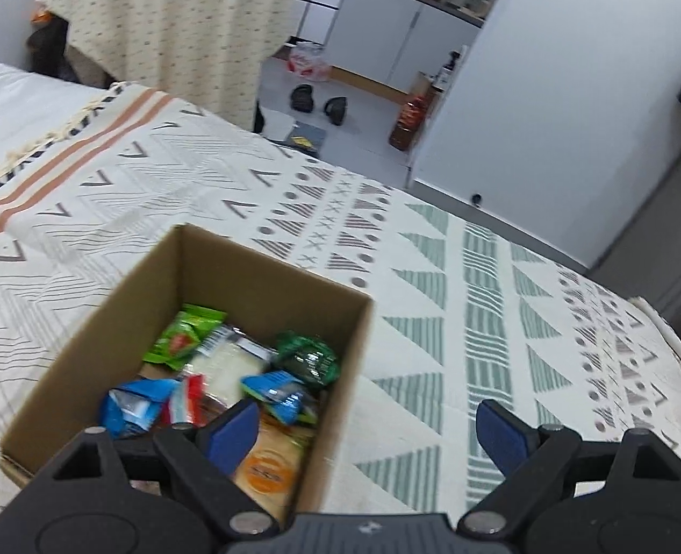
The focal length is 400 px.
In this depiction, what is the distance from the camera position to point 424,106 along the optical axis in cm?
177.8

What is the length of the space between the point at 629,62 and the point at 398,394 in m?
1.517

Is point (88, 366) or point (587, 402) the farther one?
point (587, 402)

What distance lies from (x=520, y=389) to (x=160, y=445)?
15.48 inches

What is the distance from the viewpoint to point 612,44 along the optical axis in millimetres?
1015

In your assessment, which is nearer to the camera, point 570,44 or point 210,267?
point 210,267

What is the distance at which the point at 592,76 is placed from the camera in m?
1.124

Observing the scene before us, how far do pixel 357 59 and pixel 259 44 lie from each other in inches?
75.58

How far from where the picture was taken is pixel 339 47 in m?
2.368

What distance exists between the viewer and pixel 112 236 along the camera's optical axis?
373 mm

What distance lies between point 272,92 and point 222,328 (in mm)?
2005

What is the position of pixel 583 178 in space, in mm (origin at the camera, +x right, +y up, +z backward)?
(973, 420, -1376)

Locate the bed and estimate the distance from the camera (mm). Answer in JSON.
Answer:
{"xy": [454, 300], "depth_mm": 463}

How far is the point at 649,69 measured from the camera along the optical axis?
100.4cm

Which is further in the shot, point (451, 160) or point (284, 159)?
point (451, 160)

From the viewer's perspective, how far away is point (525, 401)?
0.374 metres

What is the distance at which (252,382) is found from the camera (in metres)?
0.255

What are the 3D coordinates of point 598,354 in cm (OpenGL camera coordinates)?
(36.5, -10.5, -47.5)
